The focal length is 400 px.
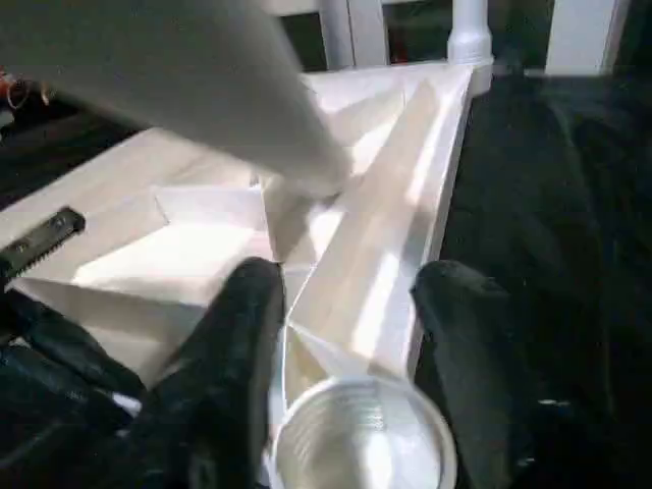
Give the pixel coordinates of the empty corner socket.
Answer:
[357,439]

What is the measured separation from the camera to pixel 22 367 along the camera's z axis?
16.3 centimetres
